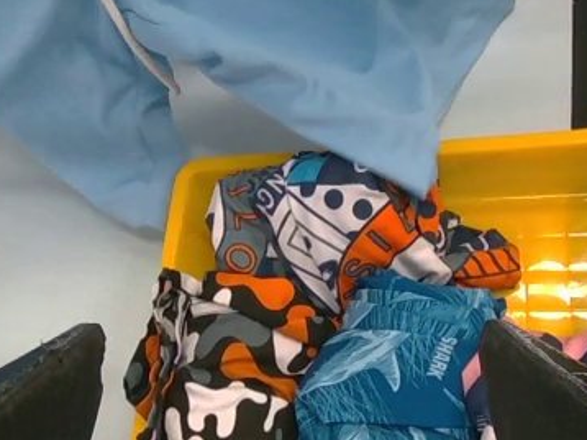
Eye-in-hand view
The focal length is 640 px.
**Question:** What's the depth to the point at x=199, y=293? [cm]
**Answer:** 42.7 cm

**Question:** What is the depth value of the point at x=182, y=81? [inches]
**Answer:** 23.5 in

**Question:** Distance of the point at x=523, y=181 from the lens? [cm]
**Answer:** 43.2 cm

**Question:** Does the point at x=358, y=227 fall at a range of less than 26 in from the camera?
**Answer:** yep

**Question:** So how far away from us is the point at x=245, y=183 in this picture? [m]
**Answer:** 0.423 m

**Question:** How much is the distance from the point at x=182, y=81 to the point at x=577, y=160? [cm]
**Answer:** 35.2 cm

